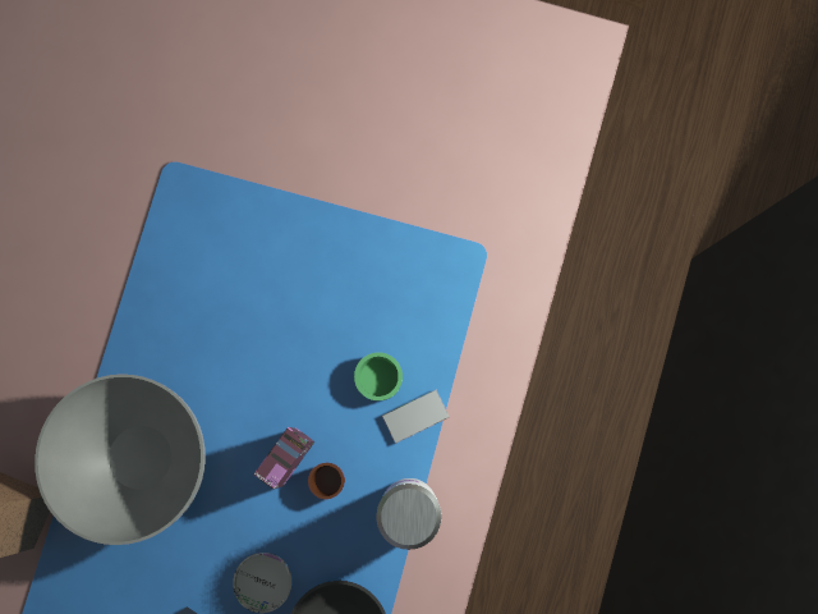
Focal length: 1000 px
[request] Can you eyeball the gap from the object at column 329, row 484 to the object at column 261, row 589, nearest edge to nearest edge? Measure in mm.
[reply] 68
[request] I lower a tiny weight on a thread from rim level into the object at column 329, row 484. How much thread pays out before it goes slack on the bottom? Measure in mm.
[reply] 26
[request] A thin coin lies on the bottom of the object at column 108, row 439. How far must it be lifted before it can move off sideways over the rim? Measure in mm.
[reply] 69
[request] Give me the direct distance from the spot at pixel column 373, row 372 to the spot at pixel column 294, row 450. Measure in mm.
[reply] 121
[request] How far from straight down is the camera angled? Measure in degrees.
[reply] 8
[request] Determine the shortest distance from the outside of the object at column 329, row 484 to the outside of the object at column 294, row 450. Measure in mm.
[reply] 15
